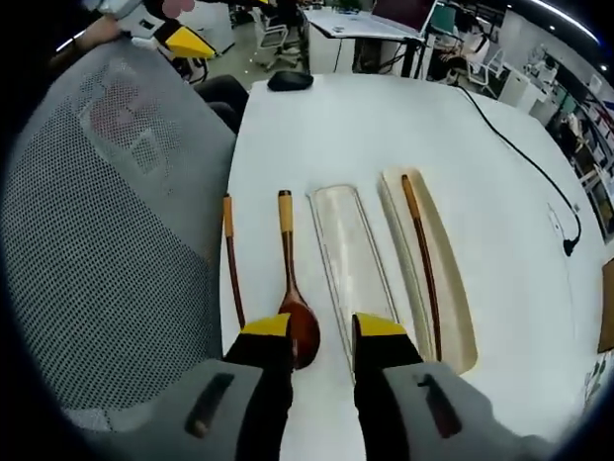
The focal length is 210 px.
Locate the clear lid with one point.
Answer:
(352, 258)

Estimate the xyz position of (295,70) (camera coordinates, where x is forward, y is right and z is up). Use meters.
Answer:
(2.102, -0.181, 2.034)

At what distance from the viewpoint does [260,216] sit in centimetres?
23.3

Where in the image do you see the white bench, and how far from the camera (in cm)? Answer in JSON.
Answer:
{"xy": [337, 120], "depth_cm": 30.6}

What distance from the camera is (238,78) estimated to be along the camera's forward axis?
6.879 ft

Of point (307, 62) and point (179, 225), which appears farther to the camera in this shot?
point (307, 62)

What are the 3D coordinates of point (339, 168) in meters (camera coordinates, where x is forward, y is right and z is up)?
(0.256, 0.041, 0.079)

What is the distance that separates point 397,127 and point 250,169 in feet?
0.81

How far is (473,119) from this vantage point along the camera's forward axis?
1.053 ft

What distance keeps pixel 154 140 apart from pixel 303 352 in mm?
250

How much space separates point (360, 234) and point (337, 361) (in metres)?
0.13

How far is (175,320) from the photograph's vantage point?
0.521 feet

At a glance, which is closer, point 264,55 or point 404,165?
point 404,165

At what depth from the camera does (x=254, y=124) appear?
317 millimetres

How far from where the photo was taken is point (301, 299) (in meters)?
0.18

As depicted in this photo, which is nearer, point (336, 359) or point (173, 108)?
point (336, 359)

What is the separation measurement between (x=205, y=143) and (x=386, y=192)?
246 millimetres

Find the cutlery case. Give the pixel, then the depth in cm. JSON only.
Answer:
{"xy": [456, 288], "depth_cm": 16.4}

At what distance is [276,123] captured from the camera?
31.3cm

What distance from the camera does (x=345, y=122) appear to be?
0.996 ft
